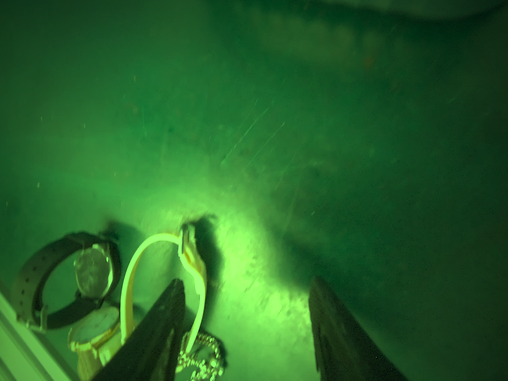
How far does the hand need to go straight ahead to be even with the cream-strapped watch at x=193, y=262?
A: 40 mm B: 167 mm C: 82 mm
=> A
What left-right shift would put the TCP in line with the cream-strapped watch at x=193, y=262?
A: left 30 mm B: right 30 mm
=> A
